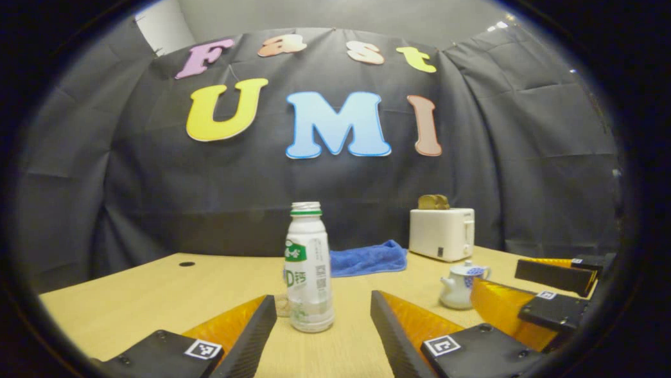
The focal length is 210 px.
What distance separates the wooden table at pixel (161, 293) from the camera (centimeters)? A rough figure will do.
Its depth is about 26 centimeters.
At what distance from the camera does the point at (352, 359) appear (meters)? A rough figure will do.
It's about 0.16 meters away.
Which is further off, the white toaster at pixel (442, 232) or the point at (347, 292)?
The white toaster at pixel (442, 232) is further away.
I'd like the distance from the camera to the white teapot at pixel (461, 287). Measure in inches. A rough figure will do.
About 10 inches from the camera.
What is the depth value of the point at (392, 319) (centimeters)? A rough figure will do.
Approximately 10 centimeters.
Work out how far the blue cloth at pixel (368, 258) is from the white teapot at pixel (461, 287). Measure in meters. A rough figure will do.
Approximately 0.33 meters.
